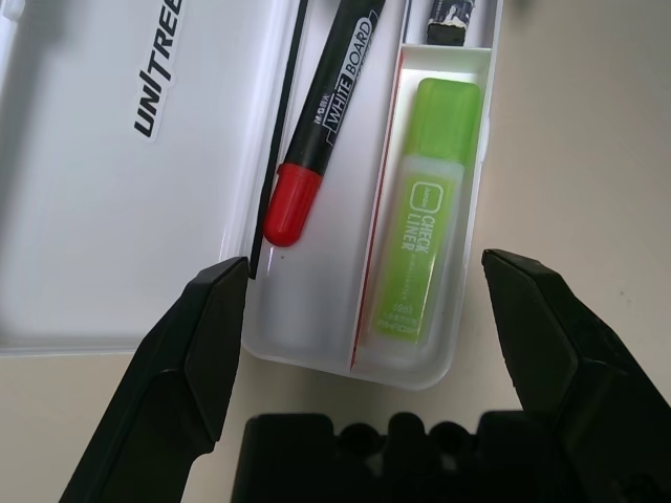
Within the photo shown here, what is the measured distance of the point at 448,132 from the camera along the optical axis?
162 mm

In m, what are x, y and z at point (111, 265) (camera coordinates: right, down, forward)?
(-0.073, 0.004, 0.133)

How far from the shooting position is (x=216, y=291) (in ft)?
0.325

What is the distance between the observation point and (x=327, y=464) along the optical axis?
2.39 inches

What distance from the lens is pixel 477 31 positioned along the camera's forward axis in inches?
7.13

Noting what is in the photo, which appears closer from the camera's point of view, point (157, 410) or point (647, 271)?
point (157, 410)

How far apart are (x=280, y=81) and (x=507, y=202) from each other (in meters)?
0.111

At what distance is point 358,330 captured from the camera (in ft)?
0.541

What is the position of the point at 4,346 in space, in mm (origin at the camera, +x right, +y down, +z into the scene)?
(-89, 25, 110)

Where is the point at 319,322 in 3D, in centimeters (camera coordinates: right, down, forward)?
(-0.7, 2.8, 17.2)

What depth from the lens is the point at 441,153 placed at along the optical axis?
16.1cm

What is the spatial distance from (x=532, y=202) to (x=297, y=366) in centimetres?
12.0

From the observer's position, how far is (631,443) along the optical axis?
0.068 meters

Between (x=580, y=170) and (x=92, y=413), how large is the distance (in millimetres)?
238

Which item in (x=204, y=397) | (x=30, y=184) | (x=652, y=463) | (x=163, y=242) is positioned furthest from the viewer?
(x=163, y=242)

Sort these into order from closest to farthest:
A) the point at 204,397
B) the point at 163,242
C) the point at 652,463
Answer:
1. the point at 652,463
2. the point at 204,397
3. the point at 163,242

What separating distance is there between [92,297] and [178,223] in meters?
0.039

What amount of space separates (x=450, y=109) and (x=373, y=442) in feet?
0.448

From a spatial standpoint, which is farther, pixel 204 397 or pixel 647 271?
pixel 647 271

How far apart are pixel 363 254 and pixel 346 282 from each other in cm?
1.4

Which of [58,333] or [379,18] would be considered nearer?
[58,333]

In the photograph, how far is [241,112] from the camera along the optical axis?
17.2 centimetres

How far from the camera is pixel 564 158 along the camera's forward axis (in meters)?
0.174
